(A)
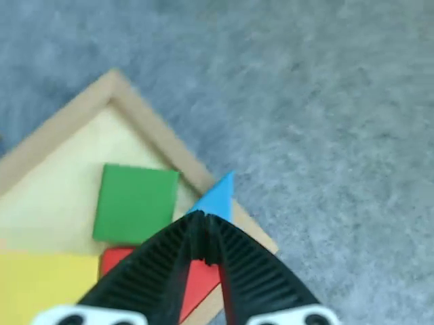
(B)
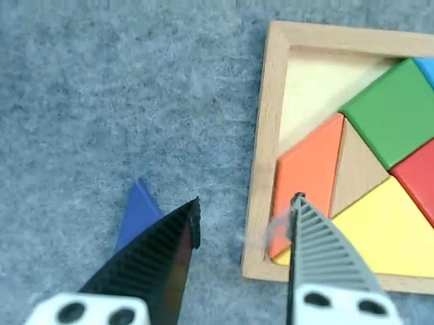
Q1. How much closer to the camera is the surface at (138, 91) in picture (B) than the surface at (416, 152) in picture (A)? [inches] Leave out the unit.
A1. 1.3

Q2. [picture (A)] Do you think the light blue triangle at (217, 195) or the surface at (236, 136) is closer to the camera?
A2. light blue triangle at (217, 195)

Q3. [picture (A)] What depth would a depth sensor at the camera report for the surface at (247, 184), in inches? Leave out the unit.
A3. 6.4

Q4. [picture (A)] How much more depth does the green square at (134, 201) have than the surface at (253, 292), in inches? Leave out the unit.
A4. 2.3

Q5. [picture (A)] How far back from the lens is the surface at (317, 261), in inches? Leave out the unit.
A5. 6.4

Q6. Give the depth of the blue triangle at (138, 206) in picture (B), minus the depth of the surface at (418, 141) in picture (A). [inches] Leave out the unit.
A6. -1.3

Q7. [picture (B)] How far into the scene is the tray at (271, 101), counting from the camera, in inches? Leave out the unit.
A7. 5.4

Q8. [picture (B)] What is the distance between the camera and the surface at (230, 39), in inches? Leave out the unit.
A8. 5.5

